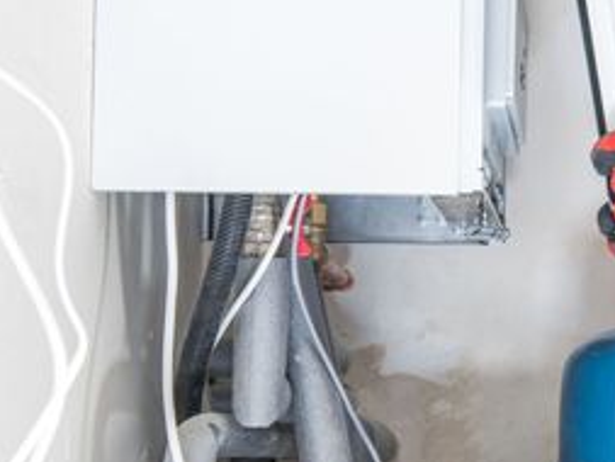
In the actual world, the metal bracket under boiler near column 419, row 220 is how far from the white electrical cable near column 258, row 268? Tell me briefly.
About 0.41 m apart.
Along the viewing direction, how far away is the white electrical cable near column 258, row 268? Tell me briefly.
1.81 m from the camera.
The spot at column 548, row 81 nearer to the lens than the spot at column 302, row 351?
No.
How far from the camera would you say the metal bracket under boiler is? Tell me briefly.
Roughly 2.19 m.
At what distance from the camera does the spot at column 484, row 322 appear? Tell me briefly.
Depth: 2.23 m.
Estimate the distance between the camera and the spot at column 419, row 263. Tell me briefly.
Depth: 2.23 m.
